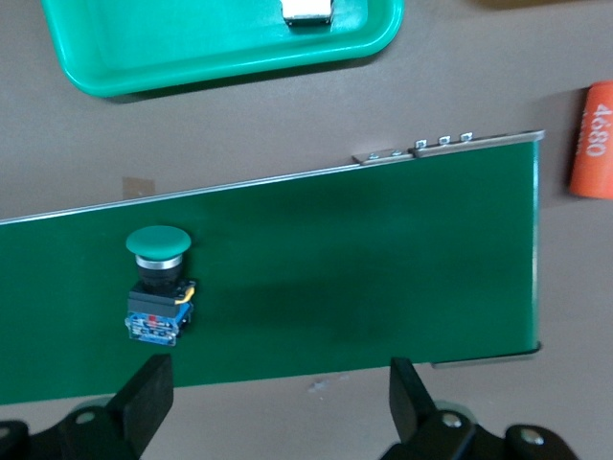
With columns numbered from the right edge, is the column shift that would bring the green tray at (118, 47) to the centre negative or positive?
Negative
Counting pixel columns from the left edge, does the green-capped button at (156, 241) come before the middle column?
Yes
